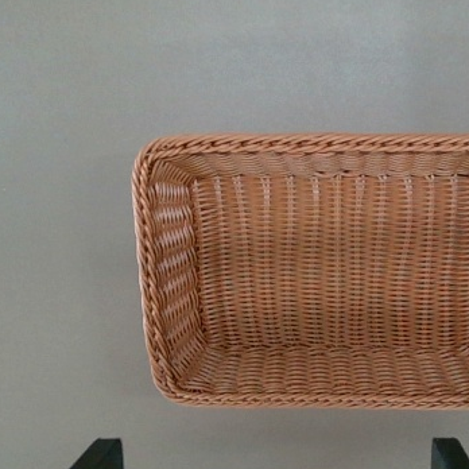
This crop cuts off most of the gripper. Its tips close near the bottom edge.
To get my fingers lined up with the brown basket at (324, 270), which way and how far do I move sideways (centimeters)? Right 2.2 centimetres
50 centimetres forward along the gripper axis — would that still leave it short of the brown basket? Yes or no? No
